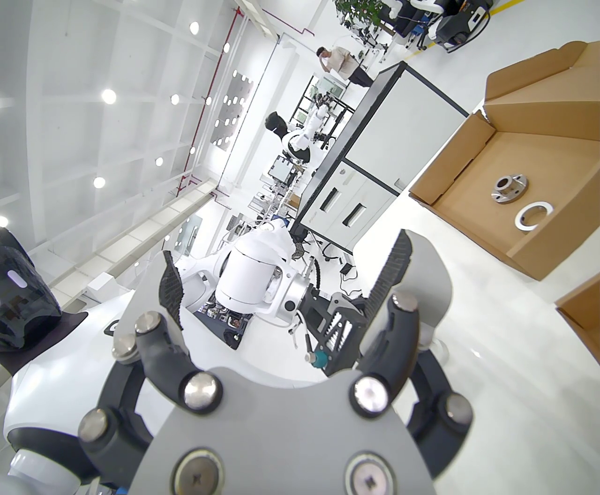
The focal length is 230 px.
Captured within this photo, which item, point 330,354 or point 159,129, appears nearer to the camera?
point 330,354

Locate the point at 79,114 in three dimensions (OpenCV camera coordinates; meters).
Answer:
(-3.077, -1.873, 3.189)

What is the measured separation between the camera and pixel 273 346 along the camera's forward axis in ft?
10.01

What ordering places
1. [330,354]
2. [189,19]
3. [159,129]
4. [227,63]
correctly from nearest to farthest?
[330,354]
[189,19]
[159,129]
[227,63]

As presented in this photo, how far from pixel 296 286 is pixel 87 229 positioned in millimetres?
5719

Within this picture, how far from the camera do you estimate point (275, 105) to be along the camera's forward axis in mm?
5689

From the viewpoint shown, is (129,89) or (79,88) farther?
(129,89)

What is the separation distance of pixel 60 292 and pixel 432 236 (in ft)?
18.98

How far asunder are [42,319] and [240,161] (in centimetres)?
627.6

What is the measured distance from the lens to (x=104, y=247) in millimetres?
4972

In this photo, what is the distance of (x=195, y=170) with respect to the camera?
6.47m

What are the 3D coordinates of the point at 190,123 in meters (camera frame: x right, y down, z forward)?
(-2.495, -2.968, 5.728)

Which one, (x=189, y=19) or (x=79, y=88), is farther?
(x=189, y=19)

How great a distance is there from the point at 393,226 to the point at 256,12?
6.52 metres

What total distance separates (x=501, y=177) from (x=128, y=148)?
5.59 metres

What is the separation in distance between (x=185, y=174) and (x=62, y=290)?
3844mm

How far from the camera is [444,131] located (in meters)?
0.80

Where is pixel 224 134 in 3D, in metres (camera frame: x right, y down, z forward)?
(-1.724, -2.851, 6.097)

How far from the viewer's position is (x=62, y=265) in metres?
4.18

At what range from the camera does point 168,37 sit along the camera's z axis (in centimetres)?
385.4

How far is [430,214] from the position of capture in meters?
0.53

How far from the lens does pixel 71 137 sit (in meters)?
3.25

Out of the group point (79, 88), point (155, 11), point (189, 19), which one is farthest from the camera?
point (189, 19)
